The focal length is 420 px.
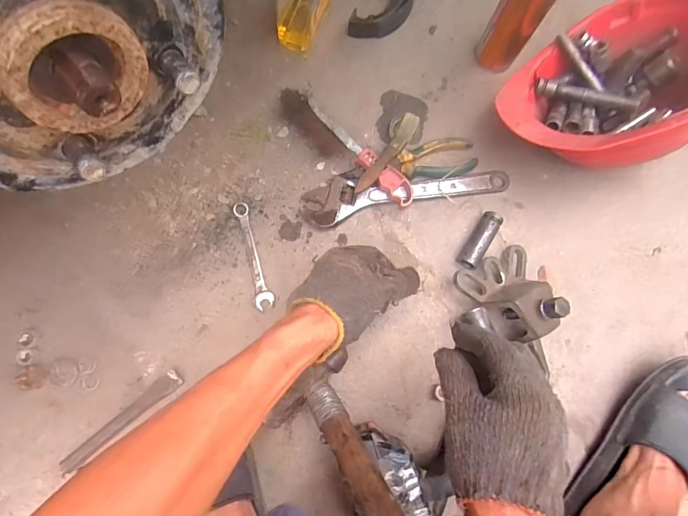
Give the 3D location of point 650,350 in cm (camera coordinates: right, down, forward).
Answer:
(41.1, 12.5, 56.5)

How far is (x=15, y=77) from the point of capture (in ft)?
0.574

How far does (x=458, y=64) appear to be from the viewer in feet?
2.034

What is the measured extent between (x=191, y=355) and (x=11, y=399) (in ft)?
0.732

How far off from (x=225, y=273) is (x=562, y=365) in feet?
1.508

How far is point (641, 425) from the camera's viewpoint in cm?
49.4

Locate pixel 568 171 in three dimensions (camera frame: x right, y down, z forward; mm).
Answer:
(310, -119, 582)

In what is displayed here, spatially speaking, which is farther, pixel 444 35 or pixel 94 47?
pixel 444 35

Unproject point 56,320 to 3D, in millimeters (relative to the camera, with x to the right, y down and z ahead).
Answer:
(-364, 80, 534)

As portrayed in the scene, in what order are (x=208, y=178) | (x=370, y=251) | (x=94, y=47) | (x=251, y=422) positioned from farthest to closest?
(x=208, y=178)
(x=370, y=251)
(x=251, y=422)
(x=94, y=47)

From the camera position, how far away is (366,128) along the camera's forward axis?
0.601m

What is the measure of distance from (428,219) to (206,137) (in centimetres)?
32.7

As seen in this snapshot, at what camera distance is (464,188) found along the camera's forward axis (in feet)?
1.896

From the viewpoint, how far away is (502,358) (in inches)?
12.49

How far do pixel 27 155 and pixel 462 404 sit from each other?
31.4 cm

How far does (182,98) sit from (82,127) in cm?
6.4

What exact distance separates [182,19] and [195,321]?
398 millimetres

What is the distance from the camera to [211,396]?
0.299m

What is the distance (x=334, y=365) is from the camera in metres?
0.499

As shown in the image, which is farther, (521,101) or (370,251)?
(521,101)

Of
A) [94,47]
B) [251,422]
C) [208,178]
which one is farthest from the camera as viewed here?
[208,178]

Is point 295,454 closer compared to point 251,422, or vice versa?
point 251,422

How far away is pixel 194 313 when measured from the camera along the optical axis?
1.784 ft
